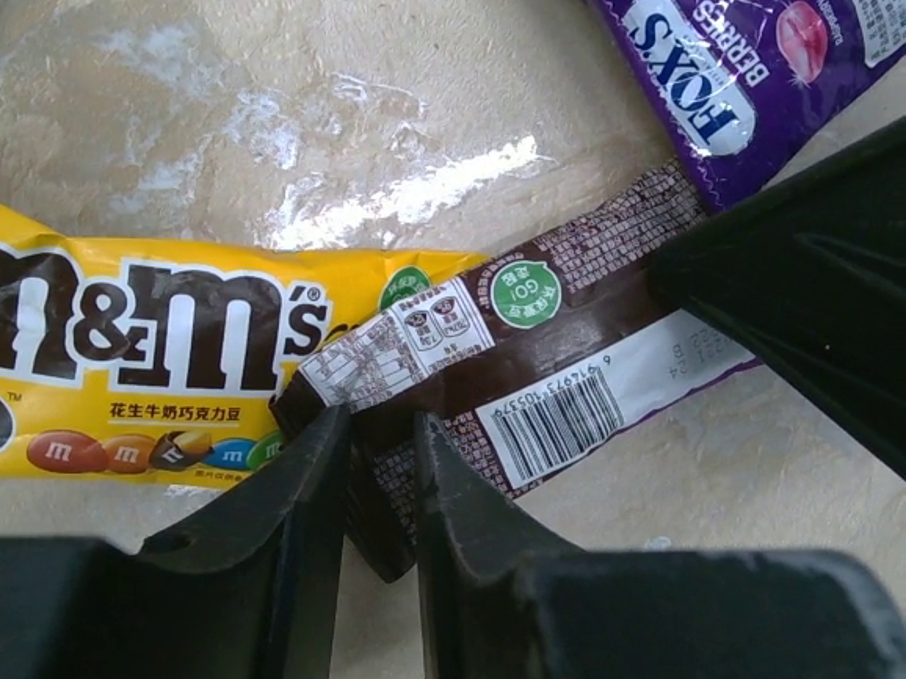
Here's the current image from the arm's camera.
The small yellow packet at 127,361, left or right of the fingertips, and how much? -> Maybe 0.052 meters to the left.
